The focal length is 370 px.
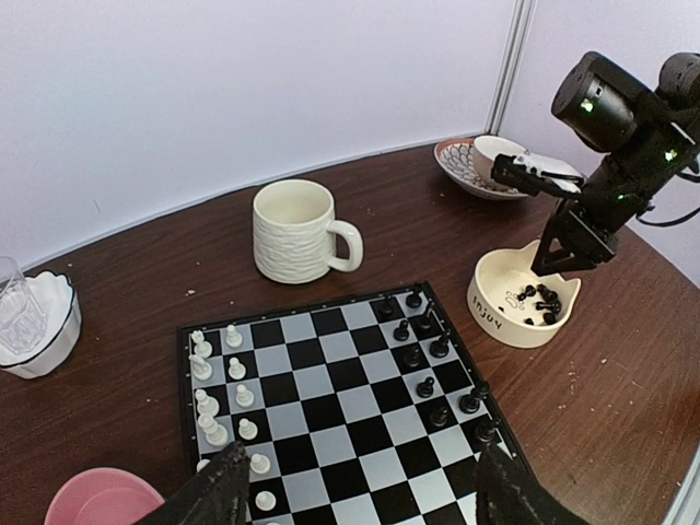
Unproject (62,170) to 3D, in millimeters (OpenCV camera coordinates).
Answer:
(-415, -144, 385)

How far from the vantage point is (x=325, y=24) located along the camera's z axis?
480mm

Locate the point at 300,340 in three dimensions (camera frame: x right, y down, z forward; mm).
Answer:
(-58, 66, 354)

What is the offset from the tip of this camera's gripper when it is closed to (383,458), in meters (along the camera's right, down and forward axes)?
(0.018, 0.099, 0.183)

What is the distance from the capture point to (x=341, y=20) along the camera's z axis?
1.603ft

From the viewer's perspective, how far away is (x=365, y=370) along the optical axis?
33.5 centimetres

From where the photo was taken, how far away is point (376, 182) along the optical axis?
1.974ft

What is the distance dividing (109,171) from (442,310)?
491 mm

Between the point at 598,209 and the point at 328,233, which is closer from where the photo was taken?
the point at 598,209

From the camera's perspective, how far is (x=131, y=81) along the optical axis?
0.379 meters

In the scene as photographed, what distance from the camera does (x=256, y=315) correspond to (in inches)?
14.58

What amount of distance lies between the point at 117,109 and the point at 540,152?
2.844 ft

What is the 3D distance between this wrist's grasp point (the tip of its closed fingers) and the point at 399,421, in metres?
0.224

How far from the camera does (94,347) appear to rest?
33.2 cm

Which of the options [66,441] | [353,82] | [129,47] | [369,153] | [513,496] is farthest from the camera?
[369,153]

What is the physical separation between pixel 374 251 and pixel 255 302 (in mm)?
168

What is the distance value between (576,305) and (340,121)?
1.604 feet

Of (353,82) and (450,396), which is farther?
(353,82)

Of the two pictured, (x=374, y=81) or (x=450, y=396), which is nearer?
(x=450, y=396)

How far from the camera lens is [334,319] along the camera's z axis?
375 millimetres

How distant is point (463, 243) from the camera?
50.6 centimetres

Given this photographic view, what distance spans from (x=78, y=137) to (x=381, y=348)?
0.478 m

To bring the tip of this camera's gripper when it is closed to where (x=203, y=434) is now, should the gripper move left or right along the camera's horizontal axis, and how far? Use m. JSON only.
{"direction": "left", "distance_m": 0.134}

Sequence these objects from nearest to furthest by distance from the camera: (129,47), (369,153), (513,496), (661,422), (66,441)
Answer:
(513,496) → (66,441) → (661,422) → (129,47) → (369,153)

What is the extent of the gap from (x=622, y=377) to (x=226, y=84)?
0.661m

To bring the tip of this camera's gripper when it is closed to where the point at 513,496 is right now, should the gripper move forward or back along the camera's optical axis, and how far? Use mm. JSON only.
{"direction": "back", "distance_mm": 27}

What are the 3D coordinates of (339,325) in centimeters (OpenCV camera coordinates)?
(-2.1, 5.3, 37.0)
